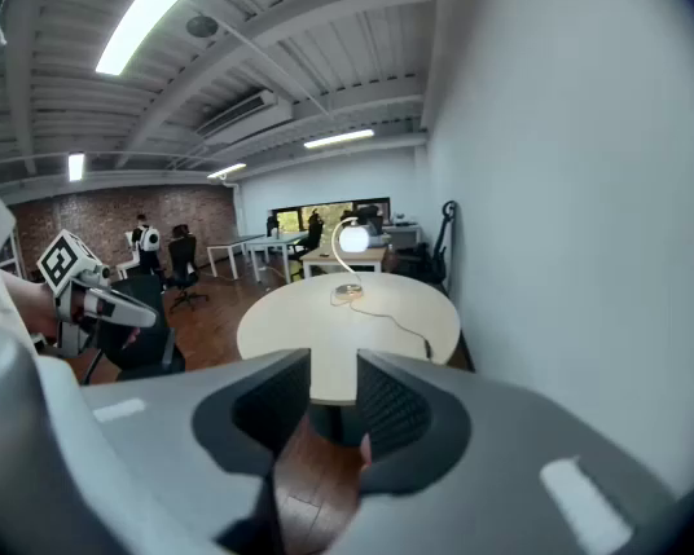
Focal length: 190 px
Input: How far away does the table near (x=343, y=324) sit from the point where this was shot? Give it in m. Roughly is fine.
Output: 0.8 m
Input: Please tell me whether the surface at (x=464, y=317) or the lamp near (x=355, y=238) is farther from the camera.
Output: The surface at (x=464, y=317)
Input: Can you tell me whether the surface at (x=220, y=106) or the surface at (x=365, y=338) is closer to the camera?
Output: The surface at (x=365, y=338)
